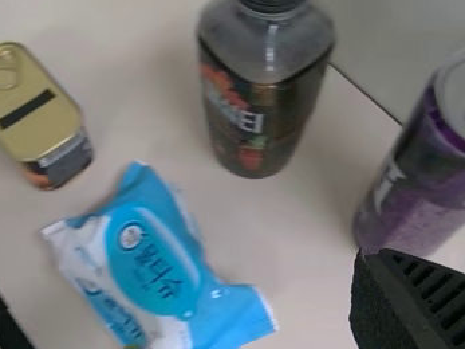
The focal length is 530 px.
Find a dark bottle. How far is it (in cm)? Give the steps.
Position in the image: (267, 42)
Edges: (199, 30), (323, 69)
Span in pixels = √((323 − 199)² + (69 − 30)²) = 130 px
Actual span ≈ 6.9 cm
Depth = focal length × actual span / span in pixels = 530 × 6.9 / 130 = 28.1 cm
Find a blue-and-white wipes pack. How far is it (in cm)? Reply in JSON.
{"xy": [130, 254], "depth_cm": 30.6}
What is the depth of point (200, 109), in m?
0.401
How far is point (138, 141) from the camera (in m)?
0.392
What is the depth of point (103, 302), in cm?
33.5
